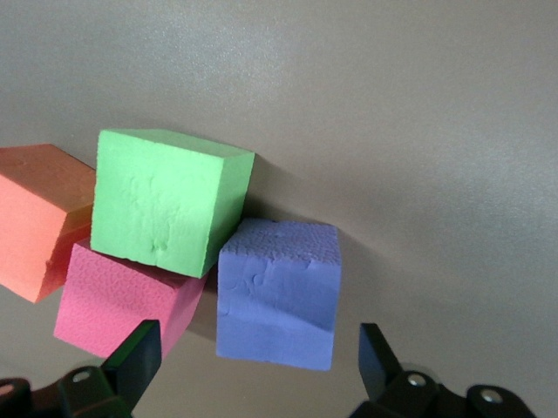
Which way, right or left, should the view swing so the shot moves off the orange cube at (38,219) and onto the green cube at (166,200)?
right
If this image were projected onto a see-through screen, is the orange cube at (38,219) on the left or right for viewers behind the screen?
right
Someone faces the lens and wants the green cube at (166,200). Starting from the purple cube at (279,295), which way should they reach, their right or left?
right
To move the view from the purple cube at (279,295) over to the red-pink cube at (122,300), should the camera pan left or right?
left
